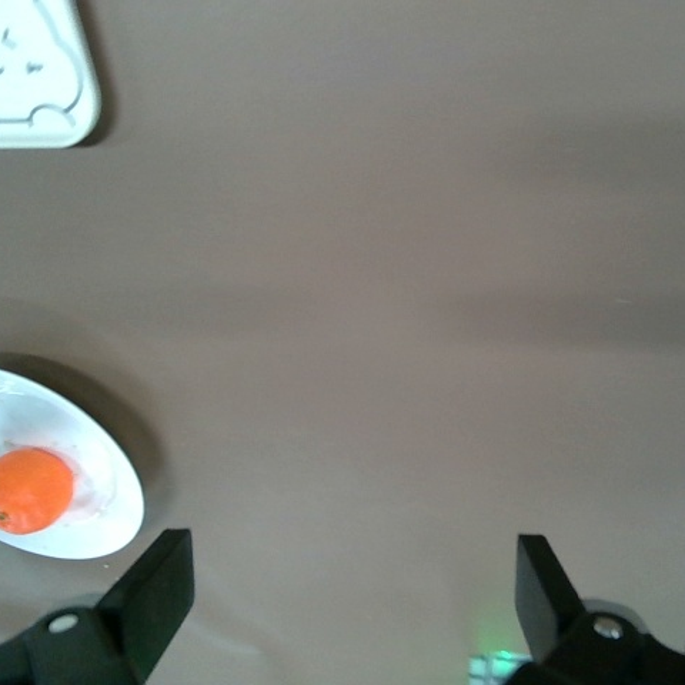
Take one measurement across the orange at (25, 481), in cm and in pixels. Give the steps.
Physical size: about 7.2 cm
Opposite edges: (25, 447), (25, 534)
Size in pixels = 534 - 447 = 87 px
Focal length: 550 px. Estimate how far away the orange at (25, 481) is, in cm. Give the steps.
Distance from the camera = focal length * physical size / size in pixels = 550 * 7.2 / 87 = 45.5 cm
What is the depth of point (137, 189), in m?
0.36
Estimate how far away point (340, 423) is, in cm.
43.8
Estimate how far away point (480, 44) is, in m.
0.29
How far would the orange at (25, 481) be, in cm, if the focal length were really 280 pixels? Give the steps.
Distance from the camera = focal length * physical size / size in pixels = 280 * 7.2 / 87 = 23.2 cm
